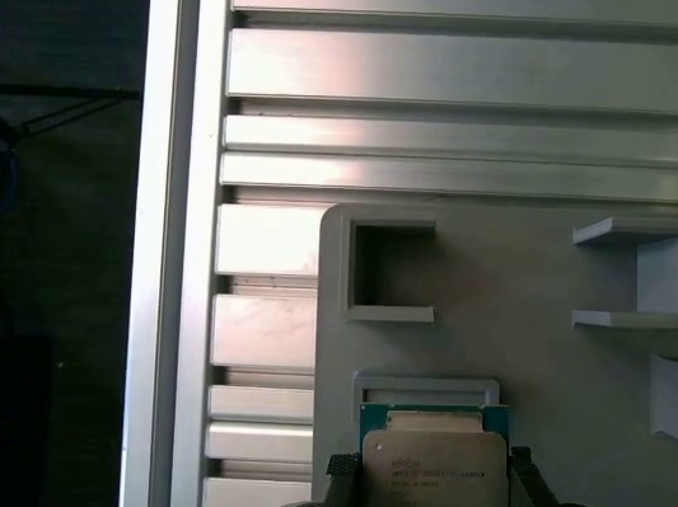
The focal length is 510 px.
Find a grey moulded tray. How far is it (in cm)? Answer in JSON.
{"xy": [665, 245], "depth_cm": 19.0}
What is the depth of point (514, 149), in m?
0.223
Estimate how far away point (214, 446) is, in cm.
21.9
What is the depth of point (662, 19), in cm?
22.4
